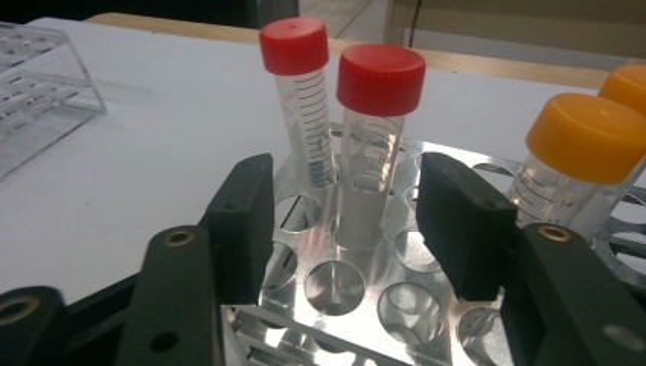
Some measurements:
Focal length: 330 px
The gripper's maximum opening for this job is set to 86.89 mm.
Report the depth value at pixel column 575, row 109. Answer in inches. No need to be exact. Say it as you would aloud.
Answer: Three inches.
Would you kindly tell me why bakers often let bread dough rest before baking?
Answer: Resting gives the yeast time to produce gas, which makes the dough rise.
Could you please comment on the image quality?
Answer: Slightly grainy, but reasonably clear
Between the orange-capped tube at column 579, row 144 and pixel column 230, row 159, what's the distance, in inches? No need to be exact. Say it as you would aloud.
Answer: Nine inches.
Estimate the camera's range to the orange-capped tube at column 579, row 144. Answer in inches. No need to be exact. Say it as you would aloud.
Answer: Three inches.
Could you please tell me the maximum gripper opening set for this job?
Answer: The maximum gripper opening is set to 86.89 mm.
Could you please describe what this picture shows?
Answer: A dark gripper is positioned around a red-capped clear tube in a metal rack on a white table, with other capped tubes nearby.
